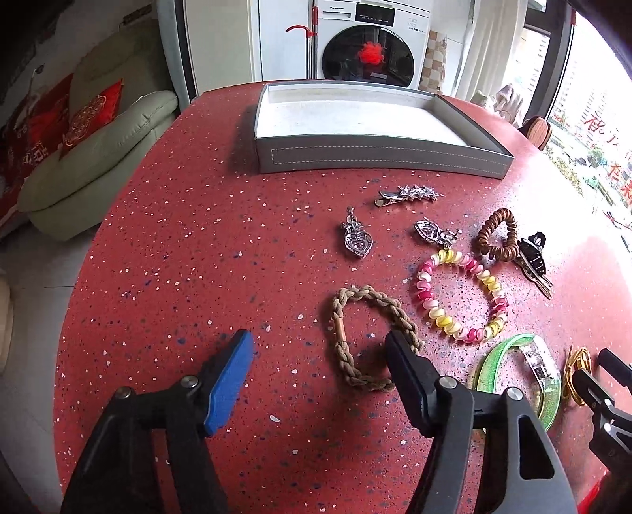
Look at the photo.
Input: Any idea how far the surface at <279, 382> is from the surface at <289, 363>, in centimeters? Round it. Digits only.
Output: 1
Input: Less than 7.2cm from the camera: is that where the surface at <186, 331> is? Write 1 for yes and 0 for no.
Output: 0
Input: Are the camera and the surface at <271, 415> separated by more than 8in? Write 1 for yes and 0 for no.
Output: 0
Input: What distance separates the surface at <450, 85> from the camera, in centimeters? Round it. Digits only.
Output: 104
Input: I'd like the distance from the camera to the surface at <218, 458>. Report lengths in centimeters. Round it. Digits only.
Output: 9
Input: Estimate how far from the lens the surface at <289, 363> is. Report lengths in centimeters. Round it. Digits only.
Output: 12
